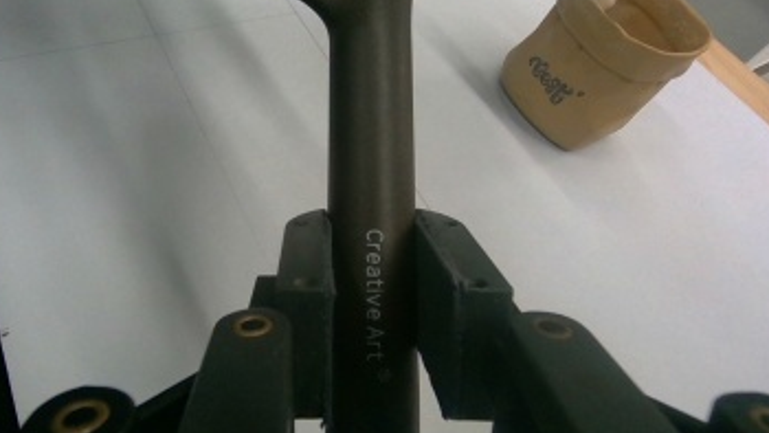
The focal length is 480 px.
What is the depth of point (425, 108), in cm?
29.3
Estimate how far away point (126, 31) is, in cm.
27.6
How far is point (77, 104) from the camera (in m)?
0.245
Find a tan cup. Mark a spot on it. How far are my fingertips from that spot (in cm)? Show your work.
Where the fingertips would meet: pixel (364, 256), depth ≈ 11.2 cm
Tan cup: pixel (609, 58), depth ≈ 24.5 cm
Forward = object depth - fingertip depth = 24.5 - 11.2 = 13.3 cm
Right of the fingertips ≈ 13.8 cm
Down from the fingertips ≈ -9.4 cm
Total distance = √(forward² + right² + down²) = √(13.3² + 13.8² + (-9.4)²) = 21.3 cm
